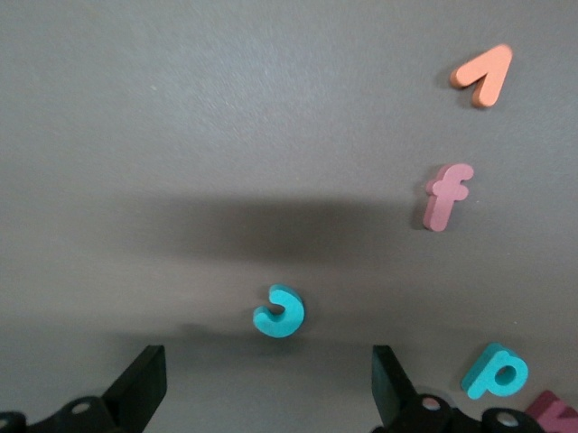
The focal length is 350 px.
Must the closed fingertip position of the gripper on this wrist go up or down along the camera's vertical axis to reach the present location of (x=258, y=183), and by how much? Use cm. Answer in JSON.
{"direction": "up", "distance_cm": 8.0}

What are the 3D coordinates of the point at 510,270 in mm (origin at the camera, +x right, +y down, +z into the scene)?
(111, 25, 177)

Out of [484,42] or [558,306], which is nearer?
[484,42]

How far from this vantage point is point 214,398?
7.26 inches

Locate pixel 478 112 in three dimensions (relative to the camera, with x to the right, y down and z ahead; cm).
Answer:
(8.7, -5.0, 16.2)

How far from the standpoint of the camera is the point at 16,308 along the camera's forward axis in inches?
6.77

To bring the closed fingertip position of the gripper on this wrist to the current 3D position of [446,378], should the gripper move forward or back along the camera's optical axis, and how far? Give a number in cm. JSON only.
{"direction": "forward", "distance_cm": 2.3}

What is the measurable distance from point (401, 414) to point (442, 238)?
0.317ft

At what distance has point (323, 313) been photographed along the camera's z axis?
0.18 metres

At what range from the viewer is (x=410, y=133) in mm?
162

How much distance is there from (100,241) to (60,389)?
0.08 meters

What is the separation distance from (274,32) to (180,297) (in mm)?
132

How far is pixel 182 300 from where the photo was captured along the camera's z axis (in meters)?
0.17

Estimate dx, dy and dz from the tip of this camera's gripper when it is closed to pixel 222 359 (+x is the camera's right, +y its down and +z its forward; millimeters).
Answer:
(-26, 10, 17)

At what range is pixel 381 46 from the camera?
0.15m

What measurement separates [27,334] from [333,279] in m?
0.16

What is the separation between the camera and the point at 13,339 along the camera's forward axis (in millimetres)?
175

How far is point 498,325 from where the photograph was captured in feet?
0.60

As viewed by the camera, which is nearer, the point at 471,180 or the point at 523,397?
the point at 471,180

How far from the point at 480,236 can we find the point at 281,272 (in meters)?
0.10

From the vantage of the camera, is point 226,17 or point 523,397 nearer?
point 226,17

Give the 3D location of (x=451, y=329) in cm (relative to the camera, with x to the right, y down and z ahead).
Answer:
(8.3, 5.7, 18.2)

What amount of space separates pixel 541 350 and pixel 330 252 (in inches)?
5.03

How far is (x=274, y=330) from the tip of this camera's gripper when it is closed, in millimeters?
11

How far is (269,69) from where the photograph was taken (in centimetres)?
15.5
